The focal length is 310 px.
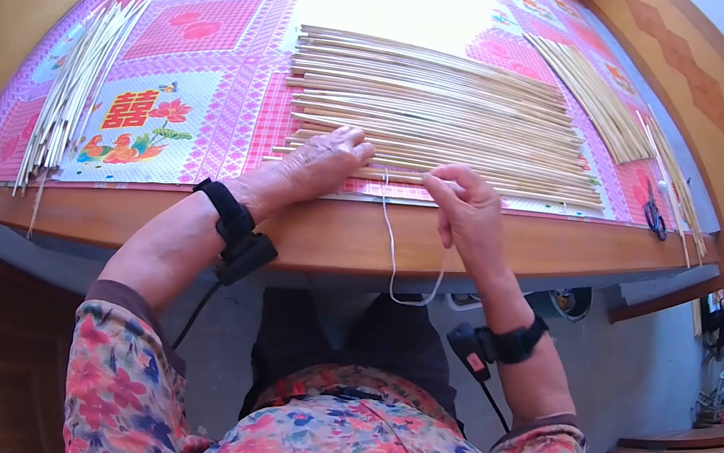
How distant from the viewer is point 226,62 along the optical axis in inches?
17.98

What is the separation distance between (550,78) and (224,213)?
2.659ft

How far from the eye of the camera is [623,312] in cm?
112.6

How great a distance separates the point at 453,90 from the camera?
19.62 inches

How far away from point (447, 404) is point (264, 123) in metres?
0.577

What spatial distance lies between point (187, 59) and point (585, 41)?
1.536 meters

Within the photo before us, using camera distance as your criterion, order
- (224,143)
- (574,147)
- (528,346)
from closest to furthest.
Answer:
(528,346)
(224,143)
(574,147)

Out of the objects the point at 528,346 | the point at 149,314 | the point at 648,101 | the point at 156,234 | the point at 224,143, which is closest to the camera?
the point at 149,314

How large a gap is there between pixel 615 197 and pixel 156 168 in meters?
0.859

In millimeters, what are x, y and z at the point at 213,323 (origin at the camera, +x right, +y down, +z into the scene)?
(-504, 326, 910)

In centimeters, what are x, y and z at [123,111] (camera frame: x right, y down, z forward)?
(-42.9, -20.0, 39.3)

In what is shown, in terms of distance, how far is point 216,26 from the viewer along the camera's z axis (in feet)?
1.642

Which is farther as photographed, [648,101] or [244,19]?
[648,101]

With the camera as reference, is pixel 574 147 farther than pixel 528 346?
Yes

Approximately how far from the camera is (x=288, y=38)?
1.664 ft

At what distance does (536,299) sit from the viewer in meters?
1.024

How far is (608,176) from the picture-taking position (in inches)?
20.66

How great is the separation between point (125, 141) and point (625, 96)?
1.537 metres

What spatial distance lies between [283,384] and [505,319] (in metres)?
0.321

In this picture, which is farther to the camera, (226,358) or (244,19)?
(226,358)

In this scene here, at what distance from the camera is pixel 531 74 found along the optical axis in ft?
1.998

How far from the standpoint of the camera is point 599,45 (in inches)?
38.41

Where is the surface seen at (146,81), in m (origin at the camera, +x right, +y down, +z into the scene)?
(-0.412, -0.270, 0.421)
